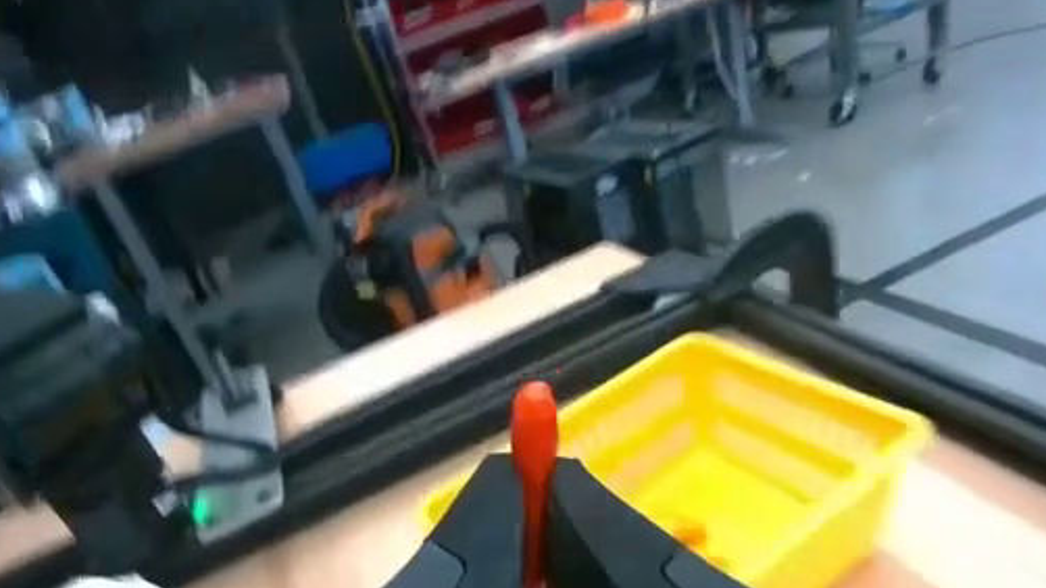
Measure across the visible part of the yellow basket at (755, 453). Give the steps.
True span ≈ 11.6 cm
Edges: (610, 380), (881, 526)
Span in the image = sqrt((881 - 610)^2 + (526 - 380)^2) = 308 px
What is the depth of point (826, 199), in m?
2.51
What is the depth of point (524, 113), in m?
3.45
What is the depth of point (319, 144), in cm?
368.0
